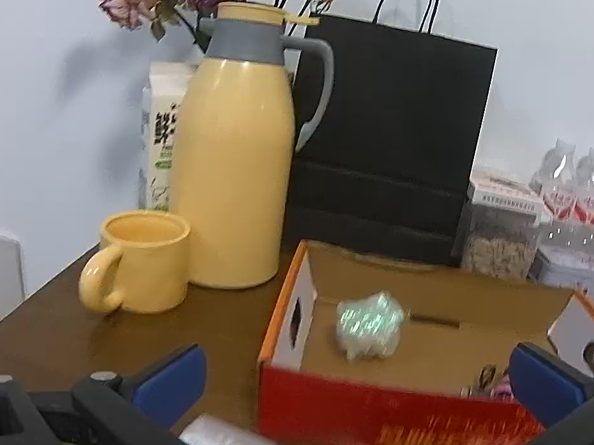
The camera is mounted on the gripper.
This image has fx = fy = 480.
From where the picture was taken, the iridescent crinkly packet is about 422 millimeters away.
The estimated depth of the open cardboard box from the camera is 308 millimeters.
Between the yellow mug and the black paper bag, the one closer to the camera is the yellow mug.
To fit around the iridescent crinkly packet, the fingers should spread 61 millimeters.
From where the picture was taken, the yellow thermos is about 488 millimeters away.
